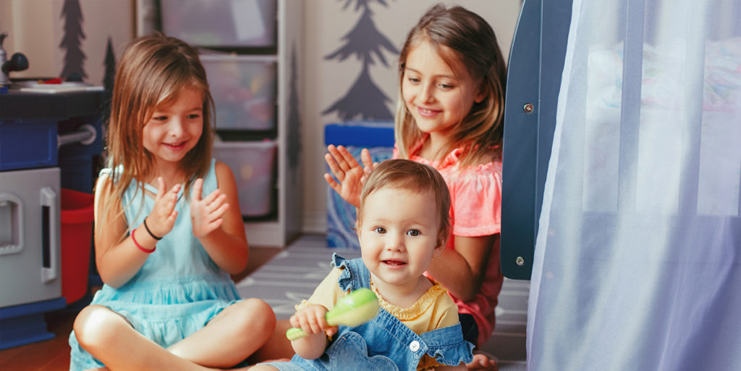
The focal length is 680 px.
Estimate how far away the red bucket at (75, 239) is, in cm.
159.1
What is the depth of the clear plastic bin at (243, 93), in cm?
253.7
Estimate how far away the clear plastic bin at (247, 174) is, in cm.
255.1
